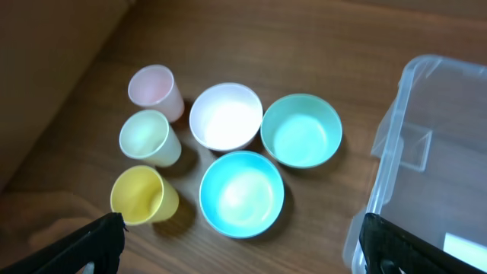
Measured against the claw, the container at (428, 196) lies right.
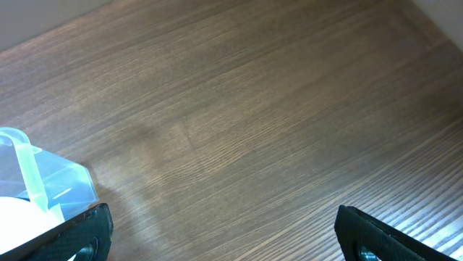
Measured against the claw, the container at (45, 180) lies left.
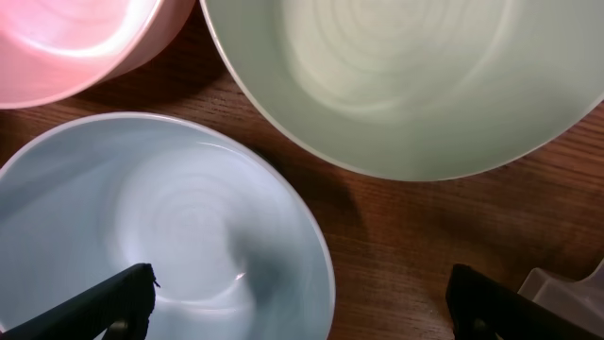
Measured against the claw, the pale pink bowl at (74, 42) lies left.
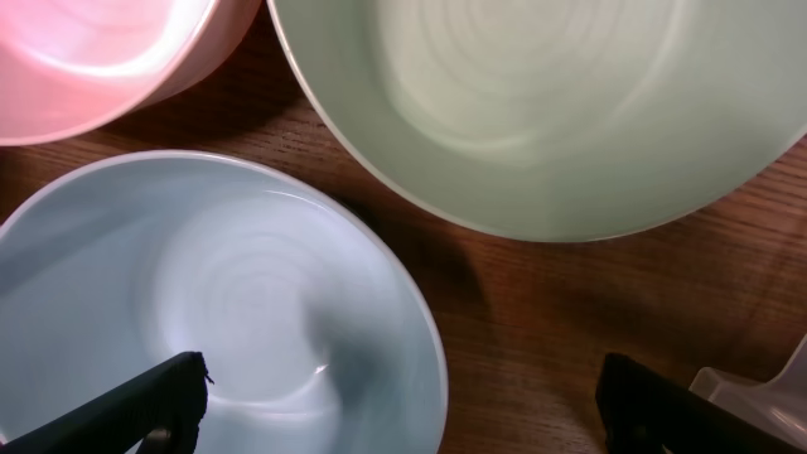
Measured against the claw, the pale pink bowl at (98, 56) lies left.
